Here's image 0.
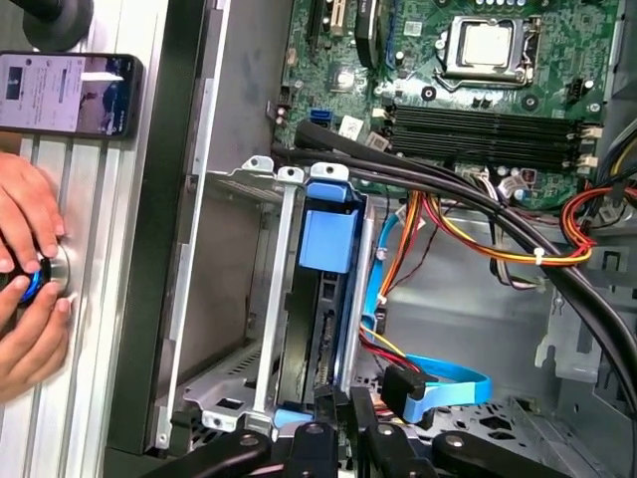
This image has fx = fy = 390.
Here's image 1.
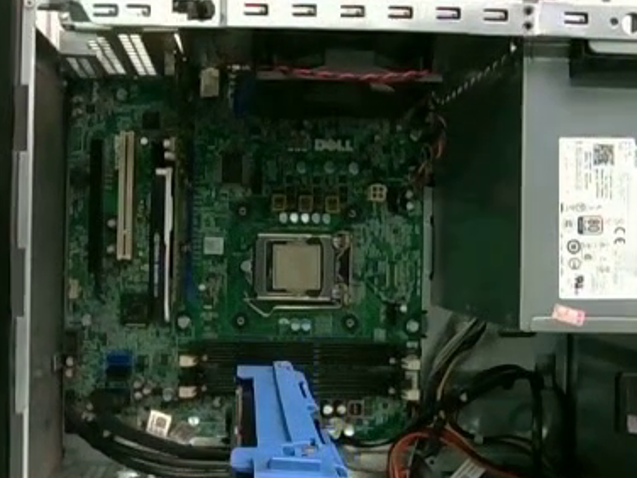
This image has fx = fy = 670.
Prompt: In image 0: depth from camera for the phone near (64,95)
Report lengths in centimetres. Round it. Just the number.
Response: 38

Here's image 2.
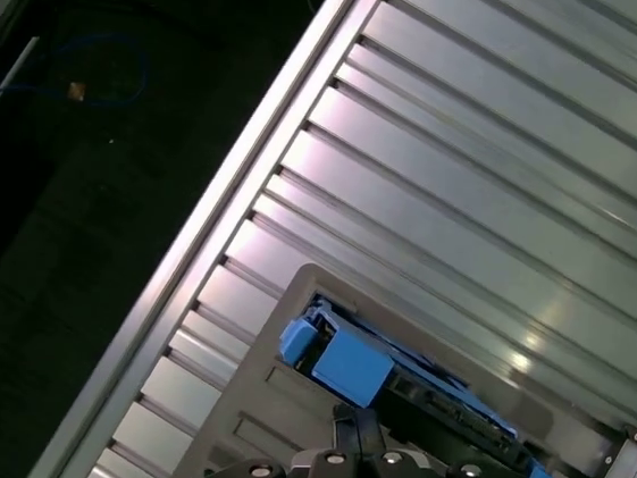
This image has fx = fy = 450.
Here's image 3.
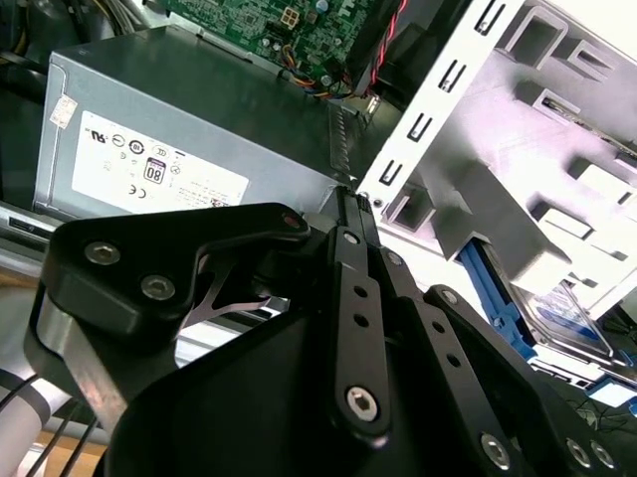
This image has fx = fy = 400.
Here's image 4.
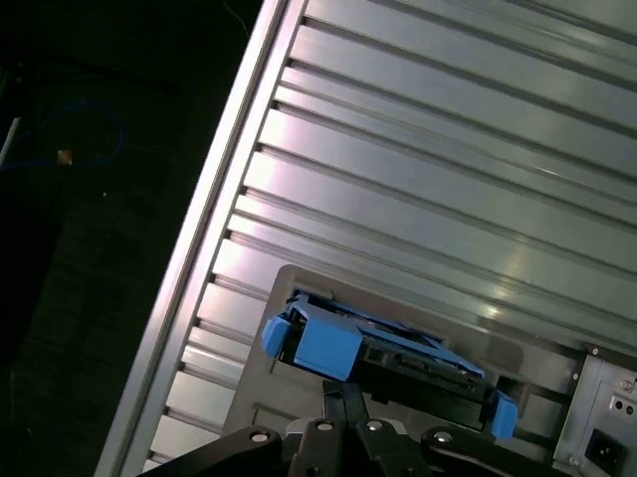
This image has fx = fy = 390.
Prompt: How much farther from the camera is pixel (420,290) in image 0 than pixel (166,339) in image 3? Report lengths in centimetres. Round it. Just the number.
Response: 25

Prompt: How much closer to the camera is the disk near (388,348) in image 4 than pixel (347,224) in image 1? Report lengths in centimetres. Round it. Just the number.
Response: 28

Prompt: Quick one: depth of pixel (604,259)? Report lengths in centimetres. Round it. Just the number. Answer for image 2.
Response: 33

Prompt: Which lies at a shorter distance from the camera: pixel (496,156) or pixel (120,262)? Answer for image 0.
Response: pixel (496,156)

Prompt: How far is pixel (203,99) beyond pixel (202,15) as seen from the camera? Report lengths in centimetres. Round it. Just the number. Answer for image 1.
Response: 15

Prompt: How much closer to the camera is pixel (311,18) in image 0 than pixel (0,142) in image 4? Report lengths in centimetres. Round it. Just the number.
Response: 68

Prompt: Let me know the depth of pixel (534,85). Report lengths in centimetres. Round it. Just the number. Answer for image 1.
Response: 33

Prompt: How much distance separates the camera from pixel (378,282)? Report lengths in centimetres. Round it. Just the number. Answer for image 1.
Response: 47

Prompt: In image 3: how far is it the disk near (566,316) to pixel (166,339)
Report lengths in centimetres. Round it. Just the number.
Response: 31

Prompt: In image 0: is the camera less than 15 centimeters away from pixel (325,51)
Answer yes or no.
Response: No.

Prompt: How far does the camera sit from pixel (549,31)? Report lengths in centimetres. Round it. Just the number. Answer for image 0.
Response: 29

